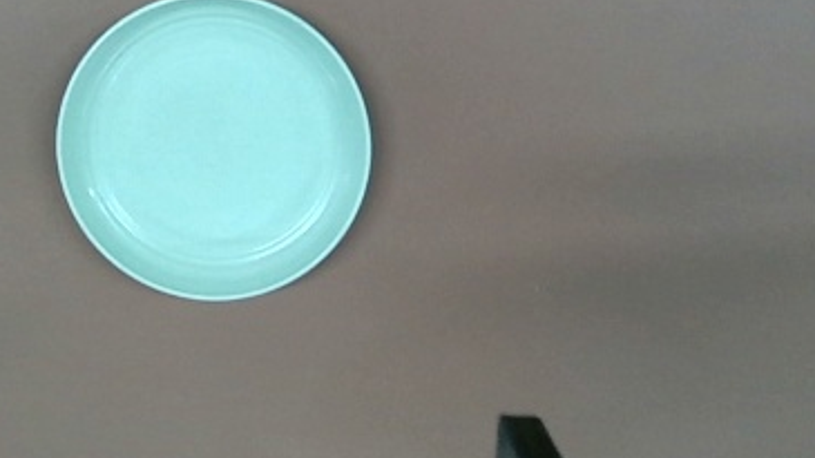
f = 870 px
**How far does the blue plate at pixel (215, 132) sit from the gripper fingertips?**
Distance is 0.409 m.

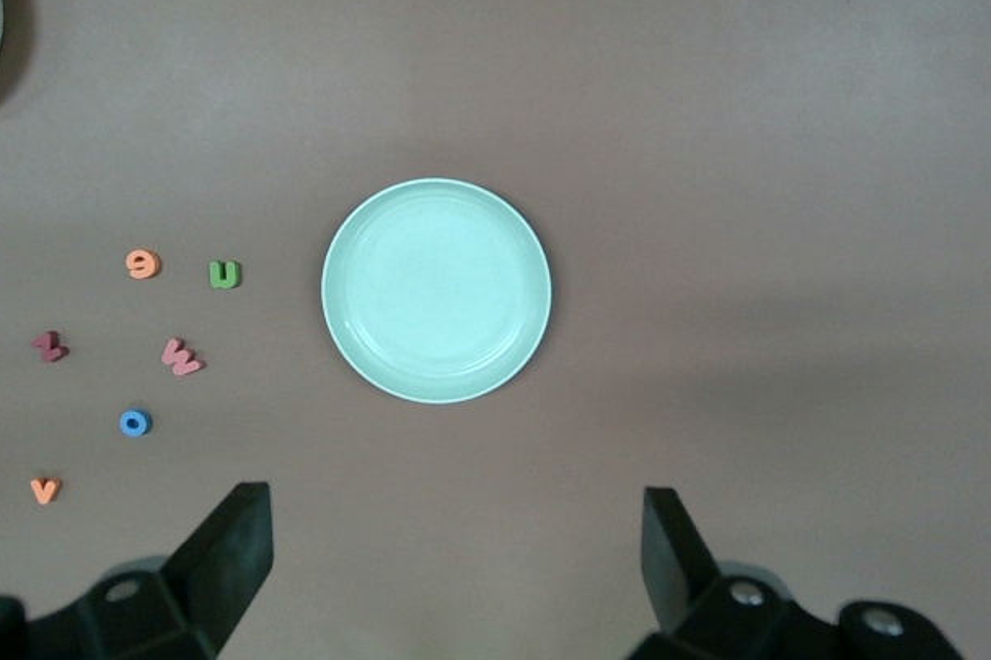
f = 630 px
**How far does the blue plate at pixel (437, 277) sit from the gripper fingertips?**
Distance is 0.409 m.

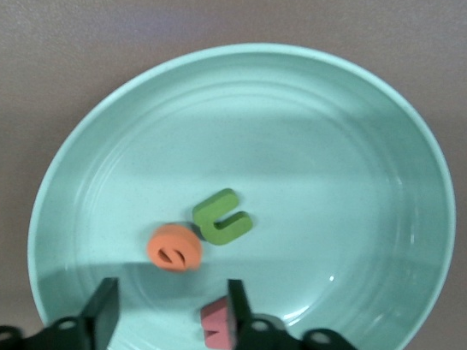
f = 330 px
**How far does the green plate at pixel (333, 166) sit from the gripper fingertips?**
Distance is 0.103 m.

